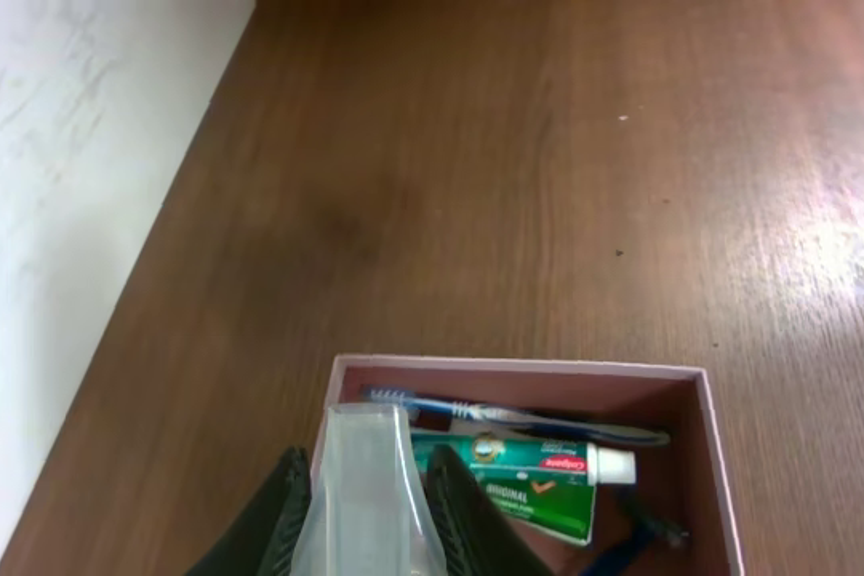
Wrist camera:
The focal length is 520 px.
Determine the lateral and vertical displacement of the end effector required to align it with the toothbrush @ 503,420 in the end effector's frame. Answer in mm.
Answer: 81 right / 145 down
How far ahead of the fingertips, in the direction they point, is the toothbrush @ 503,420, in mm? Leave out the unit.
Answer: 186
